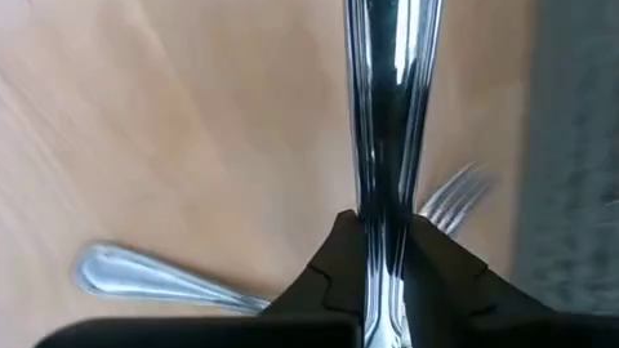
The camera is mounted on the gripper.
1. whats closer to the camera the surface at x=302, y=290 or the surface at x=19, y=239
The surface at x=302, y=290.
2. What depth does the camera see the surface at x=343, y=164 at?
Roughly 16.5 centimeters.
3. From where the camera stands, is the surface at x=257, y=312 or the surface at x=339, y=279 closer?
The surface at x=339, y=279.
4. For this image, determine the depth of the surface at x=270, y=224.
Roughly 16.9 centimeters.
